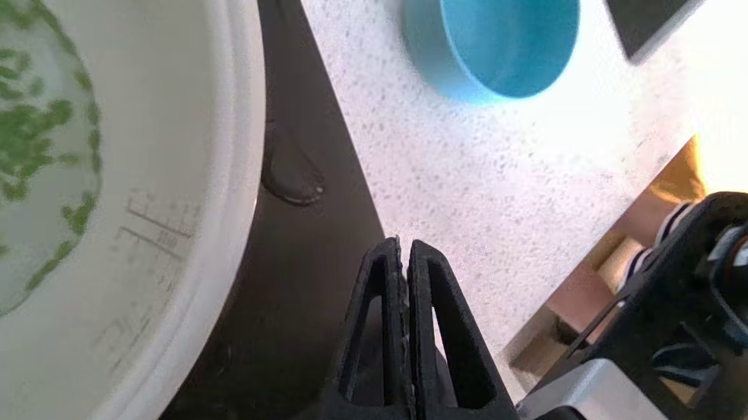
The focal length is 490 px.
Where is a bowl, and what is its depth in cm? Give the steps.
Position in the image: (492, 46)
Edge pixels: (409, 51), (572, 51)
Size in pixels = 572 − 409 = 163 px
True size ≈ 11.5 cm
Depth = focal length × true size / size in pixels = 490 × 11.5 / 163 = 34.6 cm
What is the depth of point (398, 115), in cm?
34.8
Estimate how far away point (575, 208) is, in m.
0.43
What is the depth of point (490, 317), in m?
0.40
